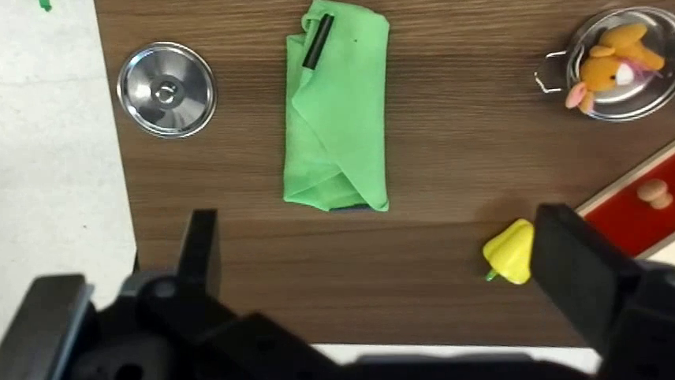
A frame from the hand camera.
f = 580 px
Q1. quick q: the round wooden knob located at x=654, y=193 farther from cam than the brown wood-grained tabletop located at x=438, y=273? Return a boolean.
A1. False

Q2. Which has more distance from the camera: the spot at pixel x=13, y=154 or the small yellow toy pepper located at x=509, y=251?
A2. The spot at pixel x=13, y=154.

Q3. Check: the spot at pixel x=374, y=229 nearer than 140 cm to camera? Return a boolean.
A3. True

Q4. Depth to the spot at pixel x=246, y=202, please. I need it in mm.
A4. Roughly 645 mm.

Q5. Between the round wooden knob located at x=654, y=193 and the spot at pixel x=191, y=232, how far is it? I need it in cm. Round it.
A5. Roughly 58 cm.

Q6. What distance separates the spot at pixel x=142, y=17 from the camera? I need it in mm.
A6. Roughly 552 mm.

